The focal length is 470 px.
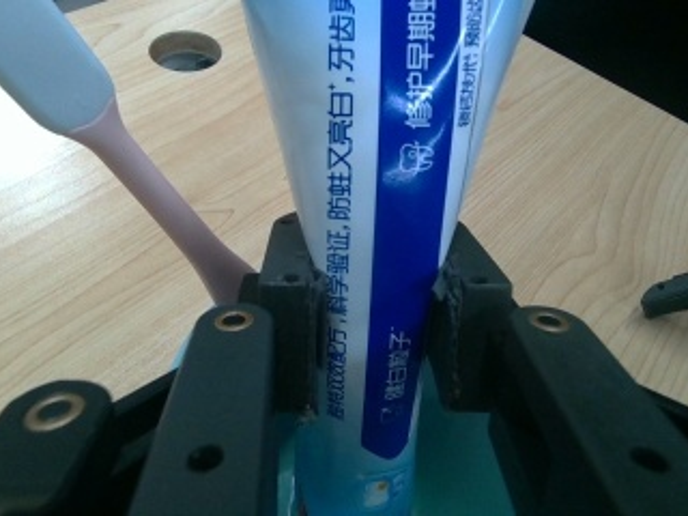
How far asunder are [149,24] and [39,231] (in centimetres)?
19.1

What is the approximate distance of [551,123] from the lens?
0.34 meters

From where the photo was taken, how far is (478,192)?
0.29m

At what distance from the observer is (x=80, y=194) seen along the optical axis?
0.793 ft

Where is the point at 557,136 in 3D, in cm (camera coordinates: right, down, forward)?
(15.2, -8.7, 33.4)

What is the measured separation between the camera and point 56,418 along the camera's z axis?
0.06 m

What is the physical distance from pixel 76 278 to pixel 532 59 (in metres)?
0.37

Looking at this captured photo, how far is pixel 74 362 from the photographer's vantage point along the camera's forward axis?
0.633 feet

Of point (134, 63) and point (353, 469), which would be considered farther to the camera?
point (134, 63)

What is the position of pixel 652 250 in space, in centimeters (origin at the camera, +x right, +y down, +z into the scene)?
(18.7, -0.5, 28.5)

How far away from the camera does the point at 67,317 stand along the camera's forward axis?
0.20 meters

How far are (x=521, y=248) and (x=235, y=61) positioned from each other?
0.23 m

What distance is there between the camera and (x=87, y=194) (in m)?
0.24

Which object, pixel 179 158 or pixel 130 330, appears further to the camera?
pixel 179 158

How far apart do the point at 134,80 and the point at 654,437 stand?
32.9 cm

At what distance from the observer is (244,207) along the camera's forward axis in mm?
254

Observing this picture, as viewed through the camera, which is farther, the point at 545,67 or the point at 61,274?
the point at 545,67

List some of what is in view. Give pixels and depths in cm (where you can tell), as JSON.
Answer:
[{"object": "cup", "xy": [439, 474]}, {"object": "toothpaste tube", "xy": [396, 216]}, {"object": "toothbrush", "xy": [138, 183], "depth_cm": 8.0}]
